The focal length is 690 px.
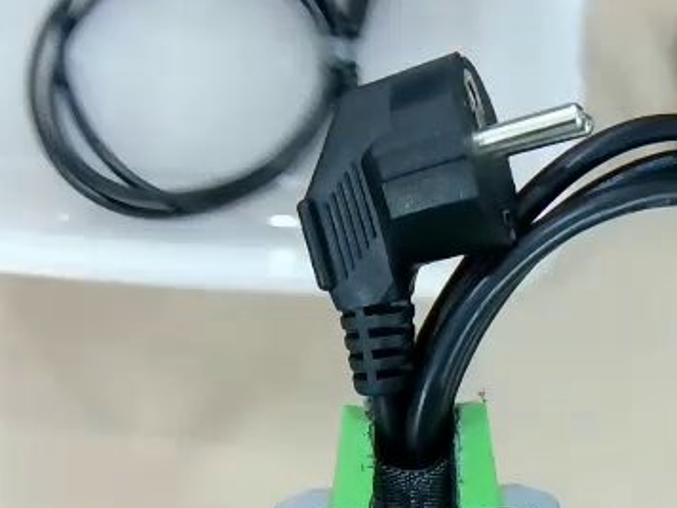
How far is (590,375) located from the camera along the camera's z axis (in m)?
0.37

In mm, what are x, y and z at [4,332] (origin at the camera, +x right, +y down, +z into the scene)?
(-185, 38, 349)

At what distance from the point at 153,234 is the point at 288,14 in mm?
132

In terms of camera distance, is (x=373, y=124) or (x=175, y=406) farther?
(x=175, y=406)

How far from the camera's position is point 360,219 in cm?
14.0

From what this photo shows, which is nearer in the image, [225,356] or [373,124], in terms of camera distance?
[373,124]

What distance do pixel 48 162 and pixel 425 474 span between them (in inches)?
10.86

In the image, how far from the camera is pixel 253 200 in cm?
33.9

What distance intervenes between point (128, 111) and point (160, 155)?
2.9 centimetres

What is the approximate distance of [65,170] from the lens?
12.79 inches

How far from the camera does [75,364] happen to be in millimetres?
352

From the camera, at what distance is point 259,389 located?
35.9 cm

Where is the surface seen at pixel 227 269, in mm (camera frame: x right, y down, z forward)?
(-58, 7, 357)

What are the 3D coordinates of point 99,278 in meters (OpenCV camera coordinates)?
(-0.127, 0.011, 0.353)

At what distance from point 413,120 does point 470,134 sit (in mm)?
13

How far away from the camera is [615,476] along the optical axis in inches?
14.75

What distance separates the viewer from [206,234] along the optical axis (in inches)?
13.76

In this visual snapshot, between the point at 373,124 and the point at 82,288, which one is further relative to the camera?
the point at 82,288

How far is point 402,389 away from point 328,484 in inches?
9.51

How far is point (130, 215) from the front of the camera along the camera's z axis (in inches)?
13.17

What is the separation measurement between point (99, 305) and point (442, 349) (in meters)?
0.26
